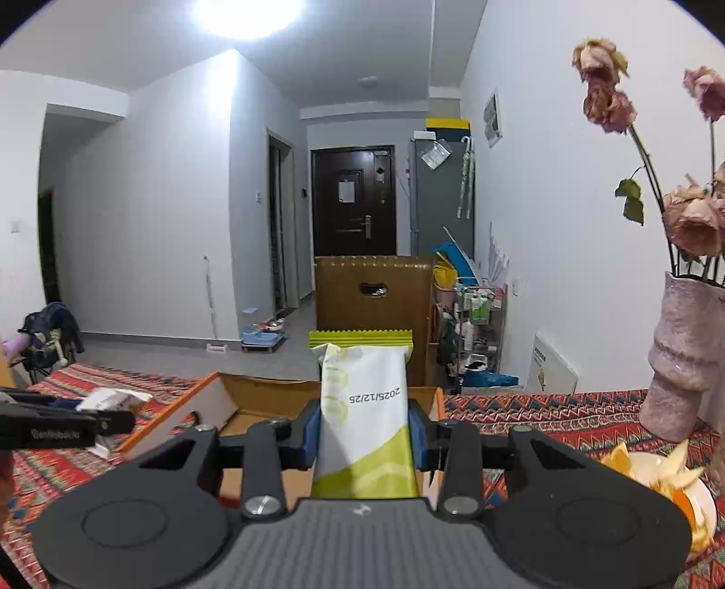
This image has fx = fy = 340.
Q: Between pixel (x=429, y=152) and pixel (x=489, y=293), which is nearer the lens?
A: pixel (x=489, y=293)
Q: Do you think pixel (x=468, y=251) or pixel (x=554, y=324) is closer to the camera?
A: pixel (x=554, y=324)
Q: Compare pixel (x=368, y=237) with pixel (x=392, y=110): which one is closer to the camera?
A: pixel (x=392, y=110)
